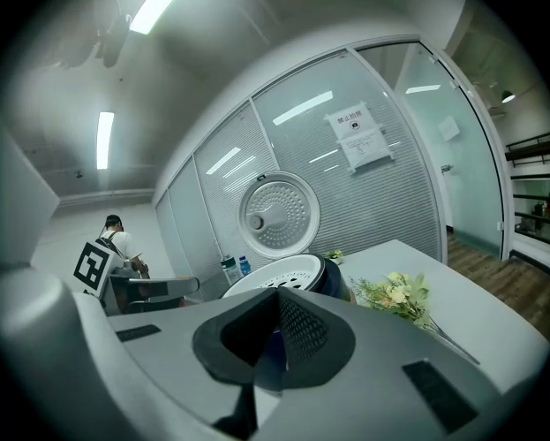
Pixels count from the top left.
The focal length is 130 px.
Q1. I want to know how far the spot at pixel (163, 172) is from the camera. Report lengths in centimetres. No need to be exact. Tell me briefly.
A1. Looks like 216cm.

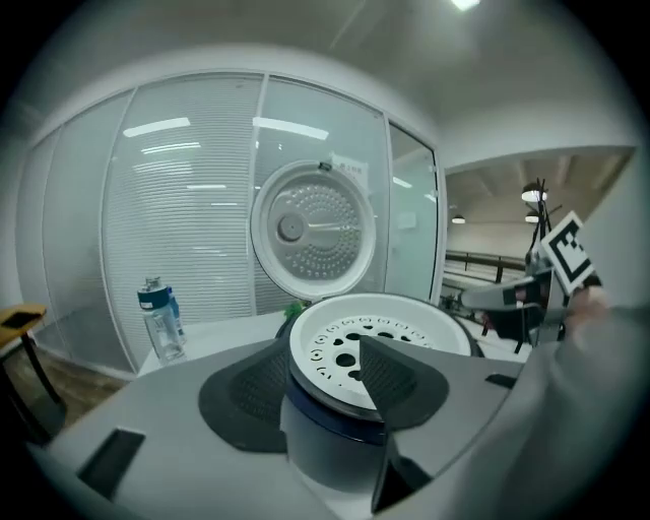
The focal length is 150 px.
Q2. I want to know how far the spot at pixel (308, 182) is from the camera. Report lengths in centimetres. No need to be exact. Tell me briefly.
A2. Looks like 27cm.

